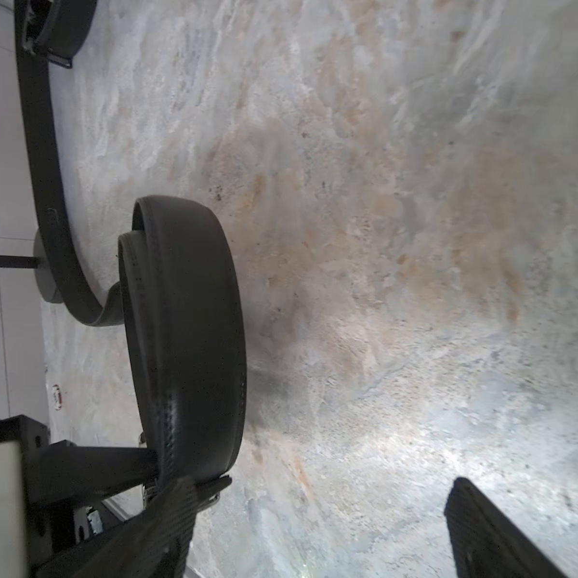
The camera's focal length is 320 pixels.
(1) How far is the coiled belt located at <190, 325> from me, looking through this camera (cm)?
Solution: approximately 14.9 cm
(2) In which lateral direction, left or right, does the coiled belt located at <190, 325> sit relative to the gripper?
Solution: left
